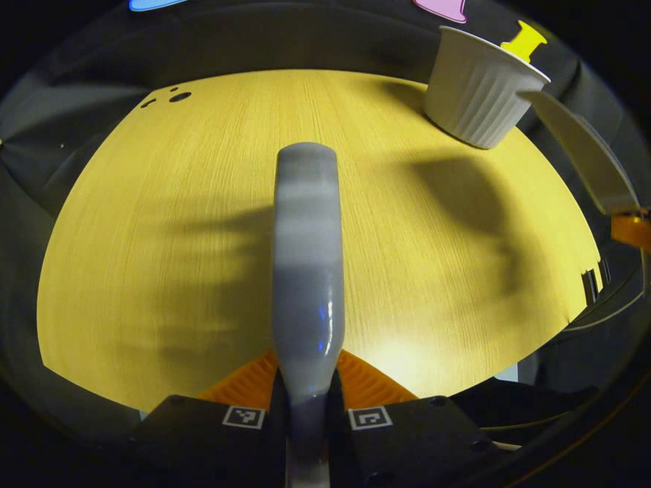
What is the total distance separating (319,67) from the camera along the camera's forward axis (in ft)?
1.280

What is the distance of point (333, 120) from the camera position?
11.15 inches

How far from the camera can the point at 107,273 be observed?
16.2cm

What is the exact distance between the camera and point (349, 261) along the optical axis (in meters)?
0.198

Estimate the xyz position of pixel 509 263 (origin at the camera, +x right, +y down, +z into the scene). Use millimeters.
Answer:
(219, 26, 216)

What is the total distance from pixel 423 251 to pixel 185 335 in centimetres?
22.6

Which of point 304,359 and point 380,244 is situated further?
point 380,244

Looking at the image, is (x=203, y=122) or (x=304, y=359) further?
(x=203, y=122)

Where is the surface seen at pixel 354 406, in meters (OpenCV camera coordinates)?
(0.013, 0.072, 0.071)

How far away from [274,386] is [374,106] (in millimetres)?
413

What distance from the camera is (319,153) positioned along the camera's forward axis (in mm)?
124

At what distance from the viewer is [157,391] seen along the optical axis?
0.392ft

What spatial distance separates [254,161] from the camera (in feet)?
0.776

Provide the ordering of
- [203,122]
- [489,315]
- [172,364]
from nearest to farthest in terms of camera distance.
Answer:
[172,364], [489,315], [203,122]

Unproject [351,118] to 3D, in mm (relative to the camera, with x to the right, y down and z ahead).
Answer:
(40, -203, 292)

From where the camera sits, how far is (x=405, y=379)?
0.155 meters

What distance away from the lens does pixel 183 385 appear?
5.02 inches

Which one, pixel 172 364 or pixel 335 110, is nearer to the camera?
pixel 172 364

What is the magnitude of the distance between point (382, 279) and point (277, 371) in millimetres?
124

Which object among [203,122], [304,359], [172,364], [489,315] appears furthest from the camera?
[203,122]

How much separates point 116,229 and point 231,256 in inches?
6.05

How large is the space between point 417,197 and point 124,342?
1.111ft

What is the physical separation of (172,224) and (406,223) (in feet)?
0.754
